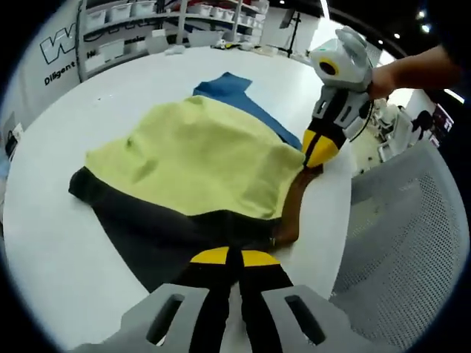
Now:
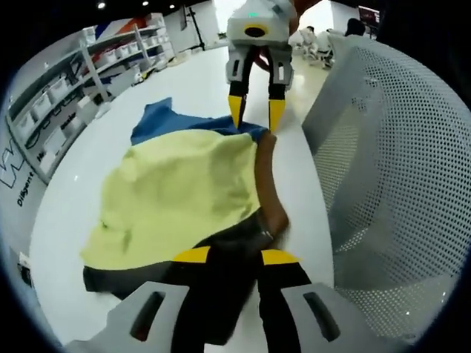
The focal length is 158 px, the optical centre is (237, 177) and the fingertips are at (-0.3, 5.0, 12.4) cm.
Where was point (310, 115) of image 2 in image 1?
[360, 176]
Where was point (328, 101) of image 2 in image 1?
[379, 176]
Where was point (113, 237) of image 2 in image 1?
[132, 160]
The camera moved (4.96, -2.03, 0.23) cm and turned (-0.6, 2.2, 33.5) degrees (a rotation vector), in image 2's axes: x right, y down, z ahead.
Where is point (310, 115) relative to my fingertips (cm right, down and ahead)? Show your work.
Match in image 1: (360, 176)
Lens distortion: too large to triangulate
Depth by eye ≈ 20.5 cm
Right of the camera ≈ 10.9 cm
Down from the camera ≈ -9.4 cm
Offset = (right, down, depth) - fingertips = (10.9, -9.4, 20.5) - (-0.3, 5.0, 12.4) = (11.2, -14.4, 8.1) cm
Is that point where the fingertips would close? no
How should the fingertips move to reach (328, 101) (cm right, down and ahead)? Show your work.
Match in image 1: (379, 176)
Lens distortion: too large to triangulate
Depth by eye ≈ 16.8 cm
Right of the camera ≈ 12.1 cm
Down from the camera ≈ -10.2 cm
Offset = (right, down, depth) - fingertips = (12.1, -10.2, 16.8) - (-0.3, 5.0, 12.4) = (12.4, -15.2, 4.4) cm
Is that point where the fingertips would close? no
